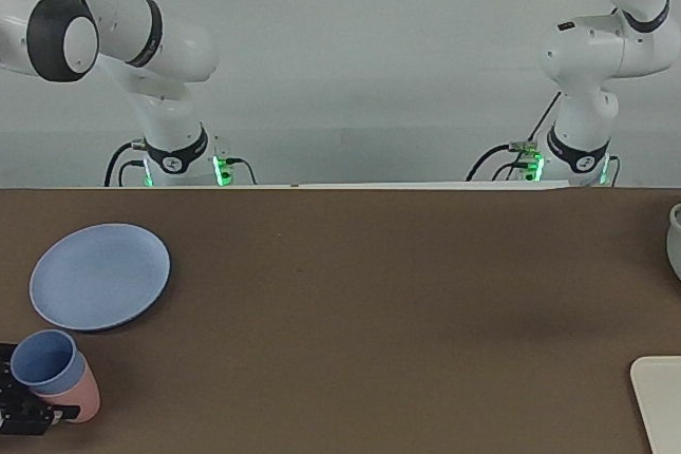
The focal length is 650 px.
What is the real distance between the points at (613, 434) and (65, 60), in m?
0.90
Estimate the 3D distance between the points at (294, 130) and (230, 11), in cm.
38.3
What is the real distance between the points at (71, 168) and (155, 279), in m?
1.08
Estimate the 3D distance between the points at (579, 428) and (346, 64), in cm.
119.4
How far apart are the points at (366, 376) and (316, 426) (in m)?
0.11
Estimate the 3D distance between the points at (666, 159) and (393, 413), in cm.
153.1
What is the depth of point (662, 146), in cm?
200.0
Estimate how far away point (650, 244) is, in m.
1.17
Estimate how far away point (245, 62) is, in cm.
169.8
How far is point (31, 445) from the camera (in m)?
0.93
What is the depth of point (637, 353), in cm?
103.9
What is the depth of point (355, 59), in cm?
170.9
